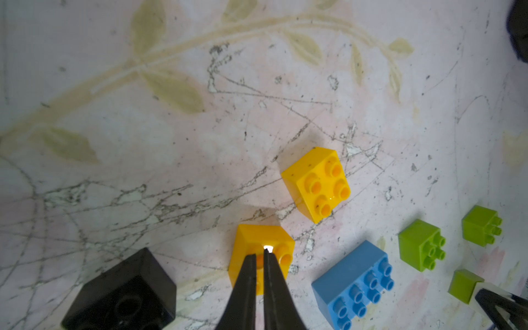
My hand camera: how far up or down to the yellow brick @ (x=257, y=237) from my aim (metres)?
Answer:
up 0.006
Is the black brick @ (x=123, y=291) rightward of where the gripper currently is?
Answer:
No.
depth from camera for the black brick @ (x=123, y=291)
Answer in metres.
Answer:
0.078
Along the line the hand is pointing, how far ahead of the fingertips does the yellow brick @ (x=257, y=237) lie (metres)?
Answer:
0.012
